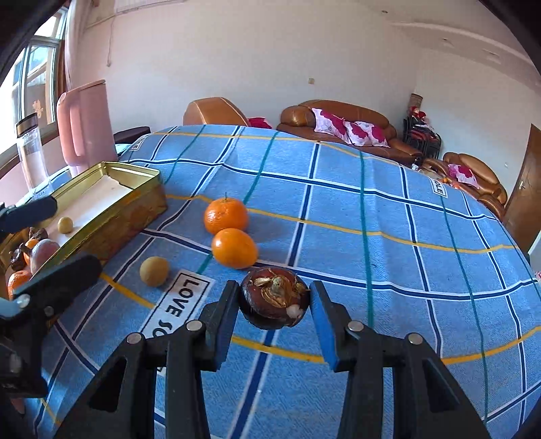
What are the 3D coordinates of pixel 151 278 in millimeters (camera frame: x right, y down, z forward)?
(-102, 39, 150)

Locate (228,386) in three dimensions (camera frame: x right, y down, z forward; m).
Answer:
(-0.029, 0.101, 0.106)

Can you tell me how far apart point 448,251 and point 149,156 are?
540mm

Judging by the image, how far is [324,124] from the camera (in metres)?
2.051

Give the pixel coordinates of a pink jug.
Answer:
[85,125]

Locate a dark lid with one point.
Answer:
(27, 125)

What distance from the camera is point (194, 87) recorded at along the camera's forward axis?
1800 millimetres

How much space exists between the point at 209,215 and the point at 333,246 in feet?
0.444

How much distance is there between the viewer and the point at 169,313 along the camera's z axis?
142 mm

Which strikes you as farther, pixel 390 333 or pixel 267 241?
pixel 267 241

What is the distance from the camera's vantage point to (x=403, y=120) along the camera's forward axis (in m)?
2.928

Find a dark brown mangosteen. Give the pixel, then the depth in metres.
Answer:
(275, 301), 0.104 metres

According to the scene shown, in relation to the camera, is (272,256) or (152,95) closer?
(272,256)

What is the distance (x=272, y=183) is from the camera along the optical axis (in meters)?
0.295

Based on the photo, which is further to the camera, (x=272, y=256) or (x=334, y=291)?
(x=272, y=256)

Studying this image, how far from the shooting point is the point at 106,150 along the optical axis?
336 millimetres

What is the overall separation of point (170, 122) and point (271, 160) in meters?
2.327

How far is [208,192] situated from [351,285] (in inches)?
8.38

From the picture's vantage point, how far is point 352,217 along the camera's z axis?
255 mm

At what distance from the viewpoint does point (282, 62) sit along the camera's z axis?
1.931 metres

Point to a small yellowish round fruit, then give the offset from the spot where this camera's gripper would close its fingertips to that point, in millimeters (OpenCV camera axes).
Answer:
(154, 271), offset (-100, -4, 23)
